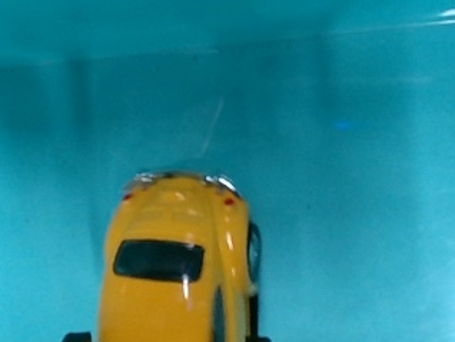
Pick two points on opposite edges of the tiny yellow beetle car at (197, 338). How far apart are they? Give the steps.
True size ~ 4.2 cm
Edge pixels: (98, 339), (252, 338)
Size in the image = sqrt((252 - 98)**2 + (339 - 338)**2) = 154 px
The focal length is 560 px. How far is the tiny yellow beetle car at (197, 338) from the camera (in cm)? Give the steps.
Distance from the camera = focal length * true size / size in the image = 560 * 4.2 / 154 = 15.3 cm
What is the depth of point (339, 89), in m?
0.17
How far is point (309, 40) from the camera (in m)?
0.17
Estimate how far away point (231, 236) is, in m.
0.15
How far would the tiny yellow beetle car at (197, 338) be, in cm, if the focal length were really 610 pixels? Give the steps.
Distance from the camera = focal length * true size / size in the image = 610 * 4.2 / 154 = 16.6 cm
